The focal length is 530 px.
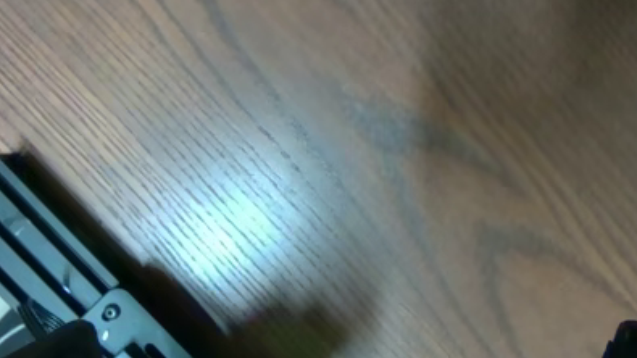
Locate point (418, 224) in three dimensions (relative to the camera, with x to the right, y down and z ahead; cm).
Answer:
(6.1, 2.8, 31.6)

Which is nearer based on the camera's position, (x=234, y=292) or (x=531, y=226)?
(x=531, y=226)

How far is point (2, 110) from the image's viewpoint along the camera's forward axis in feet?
1.112

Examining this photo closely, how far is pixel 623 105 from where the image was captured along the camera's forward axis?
296 mm

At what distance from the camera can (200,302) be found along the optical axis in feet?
1.101

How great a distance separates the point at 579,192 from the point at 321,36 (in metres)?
0.180

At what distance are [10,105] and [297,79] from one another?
183 millimetres

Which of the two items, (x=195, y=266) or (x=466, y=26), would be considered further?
(x=195, y=266)

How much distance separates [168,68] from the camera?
0.325 meters

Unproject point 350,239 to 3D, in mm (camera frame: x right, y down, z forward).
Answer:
(20, 37, 321)

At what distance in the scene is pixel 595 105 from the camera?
29.8cm

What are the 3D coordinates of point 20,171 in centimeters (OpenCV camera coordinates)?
(-18.1, -0.5, 32.8)

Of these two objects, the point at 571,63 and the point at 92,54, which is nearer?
the point at 571,63

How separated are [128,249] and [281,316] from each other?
106mm

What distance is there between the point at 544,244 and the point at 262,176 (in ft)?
0.577

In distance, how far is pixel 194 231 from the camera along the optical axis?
0.332m

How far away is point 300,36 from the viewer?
1.029 ft

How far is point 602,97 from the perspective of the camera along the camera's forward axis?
29.7cm

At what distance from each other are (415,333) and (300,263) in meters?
0.083

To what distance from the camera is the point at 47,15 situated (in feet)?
1.083

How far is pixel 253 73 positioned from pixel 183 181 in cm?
8.0
